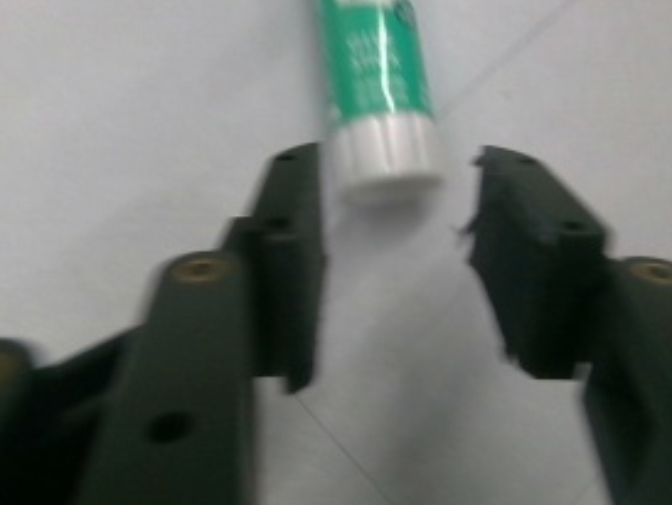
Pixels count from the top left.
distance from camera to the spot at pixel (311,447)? approx. 0.127m
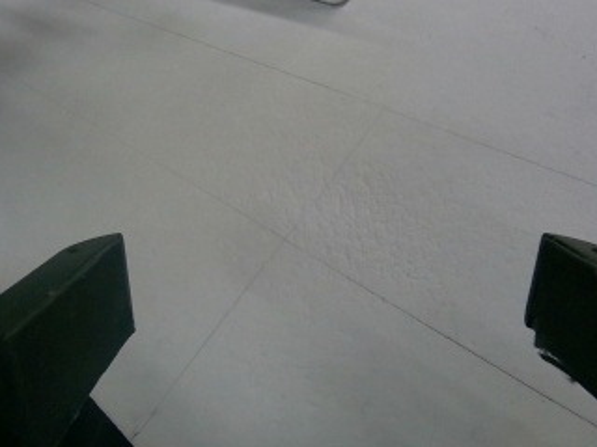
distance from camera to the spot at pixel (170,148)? approx. 0.241m
